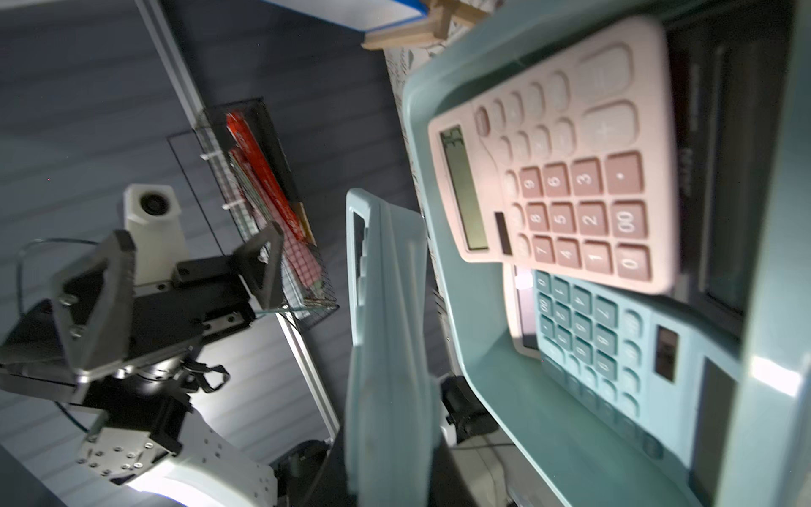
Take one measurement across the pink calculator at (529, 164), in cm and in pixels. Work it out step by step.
True size ≈ 14.8 cm
Edges: (436, 172), (674, 152)
Size in pixels = √((674 − 436)² + (172 − 152)²) = 239 px
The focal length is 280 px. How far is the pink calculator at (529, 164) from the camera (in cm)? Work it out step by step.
Distance = focal length × true size ÷ size in pixels = 280 × 14.8 ÷ 239 = 17.3 cm
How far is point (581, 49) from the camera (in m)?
0.132
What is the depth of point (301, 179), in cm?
60.9
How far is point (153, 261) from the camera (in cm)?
24.1
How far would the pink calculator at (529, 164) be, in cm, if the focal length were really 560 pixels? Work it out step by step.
Distance = focal length × true size ÷ size in pixels = 560 × 14.8 ÷ 239 = 34.7 cm
